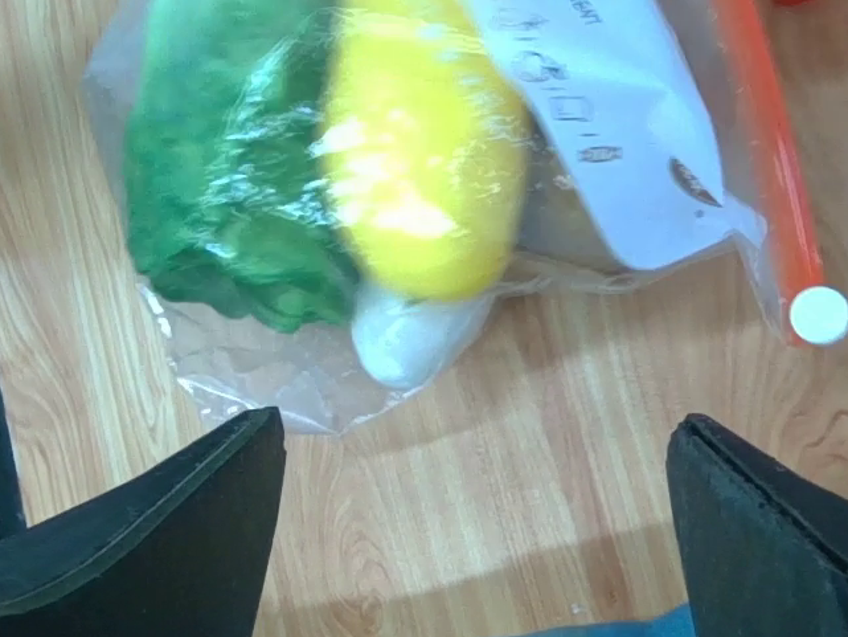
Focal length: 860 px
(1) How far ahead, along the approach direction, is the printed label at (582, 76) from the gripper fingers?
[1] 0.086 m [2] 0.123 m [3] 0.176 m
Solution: [2] 0.123 m
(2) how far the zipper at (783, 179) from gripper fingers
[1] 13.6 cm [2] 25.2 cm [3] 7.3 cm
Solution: [1] 13.6 cm
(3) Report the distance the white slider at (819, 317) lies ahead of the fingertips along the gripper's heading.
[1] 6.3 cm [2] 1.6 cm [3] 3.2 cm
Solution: [1] 6.3 cm
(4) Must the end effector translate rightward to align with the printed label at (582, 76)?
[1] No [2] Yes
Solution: [2] Yes
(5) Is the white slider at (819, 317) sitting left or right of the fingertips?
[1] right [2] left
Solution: [1] right
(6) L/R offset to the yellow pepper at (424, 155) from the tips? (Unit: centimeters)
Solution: 1.4 cm left
